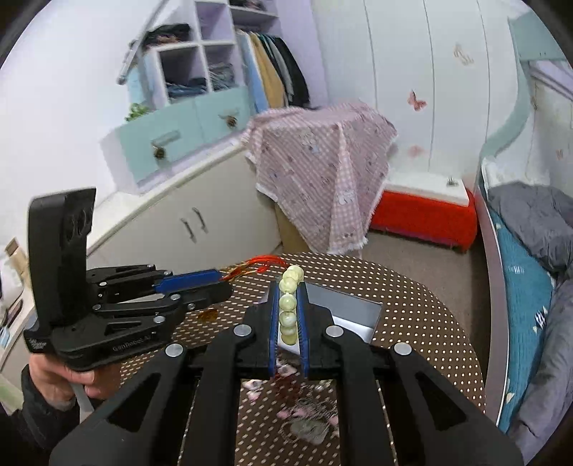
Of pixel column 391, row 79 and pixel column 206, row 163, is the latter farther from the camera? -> No
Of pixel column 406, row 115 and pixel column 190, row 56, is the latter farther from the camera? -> No
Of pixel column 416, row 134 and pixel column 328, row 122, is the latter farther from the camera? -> No
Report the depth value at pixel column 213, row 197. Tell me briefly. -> Pixel column 213, row 197 has a depth from the camera of 907 mm.
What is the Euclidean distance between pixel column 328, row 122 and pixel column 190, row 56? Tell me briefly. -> The real-world distance between pixel column 328, row 122 and pixel column 190, row 56 is approximately 753 mm.
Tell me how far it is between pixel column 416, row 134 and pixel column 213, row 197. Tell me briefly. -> From pixel column 416, row 134 to pixel column 213, row 197 it is 1302 mm.
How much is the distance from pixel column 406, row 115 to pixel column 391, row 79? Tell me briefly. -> Taking depth into account, pixel column 406, row 115 and pixel column 391, row 79 are 264 mm apart.
